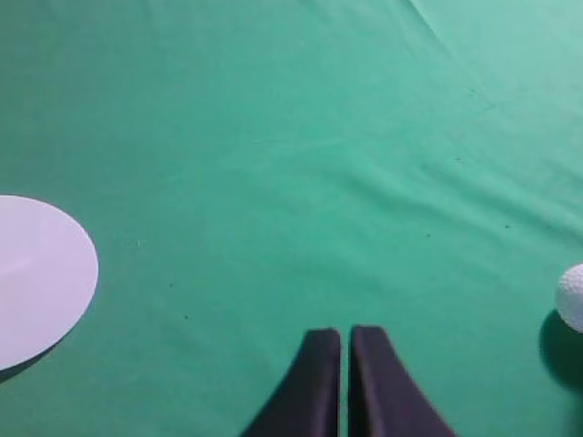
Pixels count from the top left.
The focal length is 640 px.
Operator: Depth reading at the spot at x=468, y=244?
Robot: 0.402 meters
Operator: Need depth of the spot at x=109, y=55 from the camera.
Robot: 0.518 meters
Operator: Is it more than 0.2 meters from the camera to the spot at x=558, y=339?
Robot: yes
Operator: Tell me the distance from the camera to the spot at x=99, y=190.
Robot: 0.430 meters
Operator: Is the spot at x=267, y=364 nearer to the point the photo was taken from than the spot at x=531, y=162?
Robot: yes
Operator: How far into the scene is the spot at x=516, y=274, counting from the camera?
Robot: 0.388 meters
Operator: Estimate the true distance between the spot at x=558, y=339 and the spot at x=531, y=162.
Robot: 0.141 meters
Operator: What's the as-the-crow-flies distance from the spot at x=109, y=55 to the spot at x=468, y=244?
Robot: 0.314 meters
